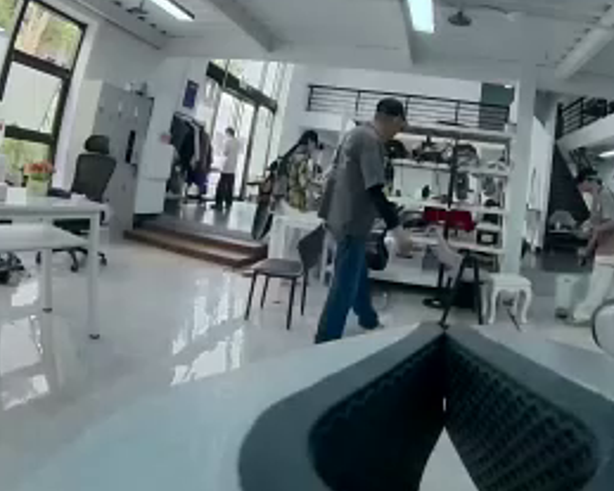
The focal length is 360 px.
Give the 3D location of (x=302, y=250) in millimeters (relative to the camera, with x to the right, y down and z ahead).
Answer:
(-35, 34, 2655)

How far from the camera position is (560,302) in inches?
120.48

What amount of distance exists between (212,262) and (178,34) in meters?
3.248

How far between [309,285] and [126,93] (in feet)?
11.023

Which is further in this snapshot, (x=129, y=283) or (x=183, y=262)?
(x=183, y=262)

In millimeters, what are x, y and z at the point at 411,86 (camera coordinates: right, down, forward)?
(1317, -2115, 4340)

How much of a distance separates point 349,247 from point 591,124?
13.748 feet

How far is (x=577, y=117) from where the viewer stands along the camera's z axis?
3.801 m

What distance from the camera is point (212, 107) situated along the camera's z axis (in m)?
5.226

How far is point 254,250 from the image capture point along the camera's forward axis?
185.65 inches

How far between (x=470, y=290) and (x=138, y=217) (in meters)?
4.479

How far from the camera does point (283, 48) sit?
4.468m

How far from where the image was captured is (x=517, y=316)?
303.5 centimetres

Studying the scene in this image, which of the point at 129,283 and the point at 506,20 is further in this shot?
the point at 129,283

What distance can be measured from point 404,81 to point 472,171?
1.823 m

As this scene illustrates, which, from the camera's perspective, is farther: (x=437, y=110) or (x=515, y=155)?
(x=437, y=110)

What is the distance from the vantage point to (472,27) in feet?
9.420

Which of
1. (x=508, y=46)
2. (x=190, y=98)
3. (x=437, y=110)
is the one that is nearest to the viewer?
(x=508, y=46)

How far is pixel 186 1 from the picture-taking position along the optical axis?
12.116 feet

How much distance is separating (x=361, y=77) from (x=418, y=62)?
91.4 cm

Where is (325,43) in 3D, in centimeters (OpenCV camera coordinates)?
(11.6, -257.9, 424.7)

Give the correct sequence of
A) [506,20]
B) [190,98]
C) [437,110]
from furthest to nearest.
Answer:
[190,98] → [437,110] → [506,20]

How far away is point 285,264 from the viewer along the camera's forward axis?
3.021 m
